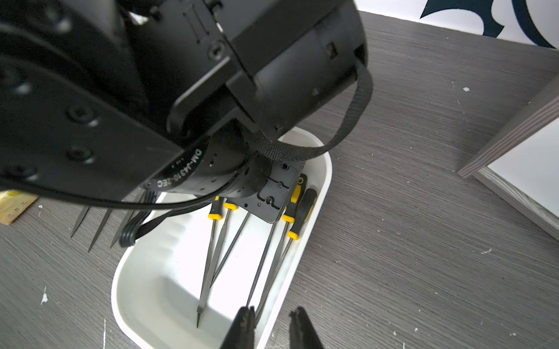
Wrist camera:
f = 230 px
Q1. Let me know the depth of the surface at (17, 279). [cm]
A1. 30.5

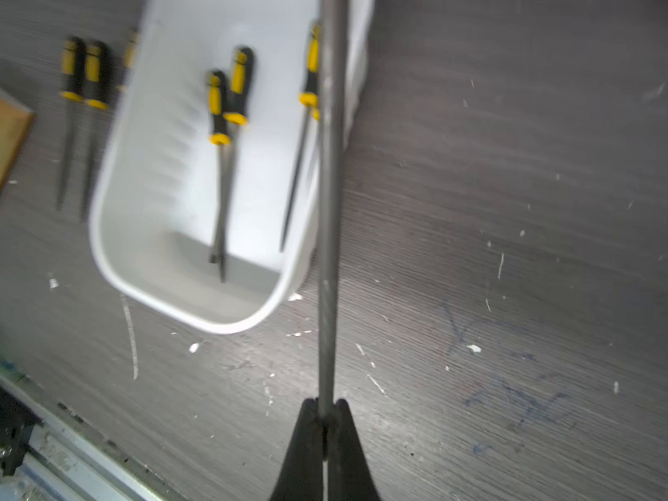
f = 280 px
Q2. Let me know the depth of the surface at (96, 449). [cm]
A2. 27.4

